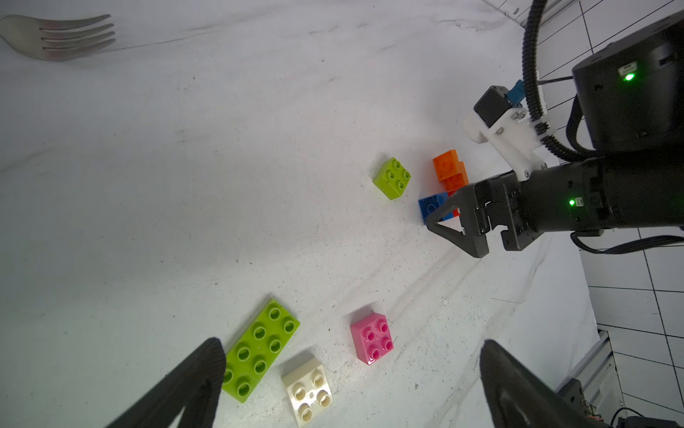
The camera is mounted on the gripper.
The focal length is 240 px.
Which sits in front relative to the camera, point [121, 31] or point [72, 239]? point [72, 239]
How far is point [433, 114] from where the picture was taken in mm? 353
Point [182, 302] or point [621, 15], farther from camera? point [621, 15]
For this image, is point [606, 261] less than 400 mm away from the camera? No
What's the camera's distance to point [216, 98] in mm? 206
How far is it from point [621, 15] over to point [182, 302] in mm? 872
Point [606, 261] from point [433, 114], distance in mm? 532
